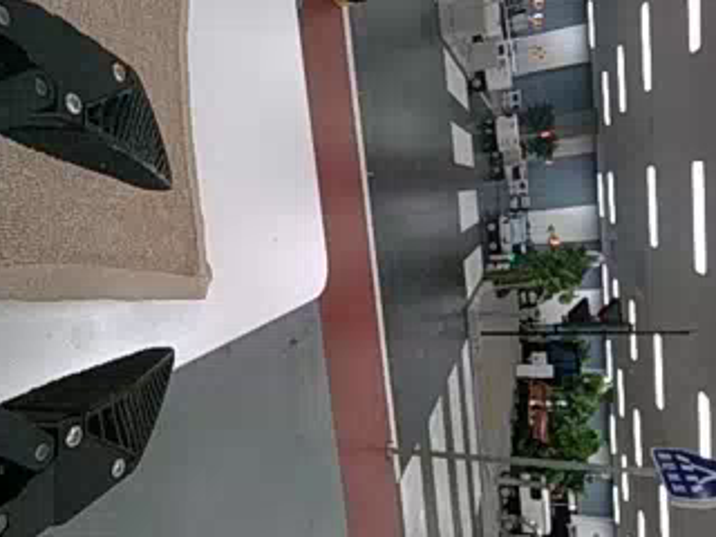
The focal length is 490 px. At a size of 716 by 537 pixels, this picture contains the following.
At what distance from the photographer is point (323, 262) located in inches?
21.66

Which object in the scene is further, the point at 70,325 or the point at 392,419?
the point at 392,419

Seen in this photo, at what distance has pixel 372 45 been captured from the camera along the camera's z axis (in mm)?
3695

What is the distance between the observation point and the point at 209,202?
1.224 feet

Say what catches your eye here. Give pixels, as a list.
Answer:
- towel (77, 211)

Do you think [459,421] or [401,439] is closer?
[401,439]

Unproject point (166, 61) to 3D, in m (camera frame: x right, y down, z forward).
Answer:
(-0.127, -0.137, 0.317)

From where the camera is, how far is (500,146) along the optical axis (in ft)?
34.98

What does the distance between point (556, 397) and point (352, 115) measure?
441.52 inches

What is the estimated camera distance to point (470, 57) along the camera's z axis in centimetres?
801.4

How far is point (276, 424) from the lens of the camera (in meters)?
2.03

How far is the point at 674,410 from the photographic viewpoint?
700.4 centimetres

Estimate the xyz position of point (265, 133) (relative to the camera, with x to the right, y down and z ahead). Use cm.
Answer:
(-8.8, -12.7, 45.4)

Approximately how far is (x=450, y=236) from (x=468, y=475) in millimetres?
2839

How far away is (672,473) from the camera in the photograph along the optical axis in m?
2.58

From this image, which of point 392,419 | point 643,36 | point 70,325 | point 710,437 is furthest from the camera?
point 643,36

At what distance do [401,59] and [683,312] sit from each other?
4.97 meters

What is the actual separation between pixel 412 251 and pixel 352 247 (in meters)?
1.39
